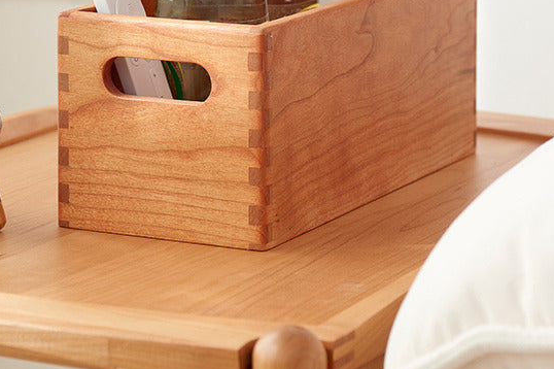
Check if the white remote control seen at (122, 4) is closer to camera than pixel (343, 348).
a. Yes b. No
b. No
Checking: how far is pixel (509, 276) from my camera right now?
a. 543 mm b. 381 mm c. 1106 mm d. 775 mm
c. 1106 mm
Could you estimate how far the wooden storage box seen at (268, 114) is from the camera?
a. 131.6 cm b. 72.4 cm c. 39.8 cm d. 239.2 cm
a. 131.6 cm
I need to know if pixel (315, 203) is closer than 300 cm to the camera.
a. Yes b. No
a. Yes
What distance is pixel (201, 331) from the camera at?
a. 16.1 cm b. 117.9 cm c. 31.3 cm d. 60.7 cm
b. 117.9 cm
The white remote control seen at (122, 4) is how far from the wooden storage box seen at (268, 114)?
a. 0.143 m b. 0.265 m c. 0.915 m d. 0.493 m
a. 0.143 m
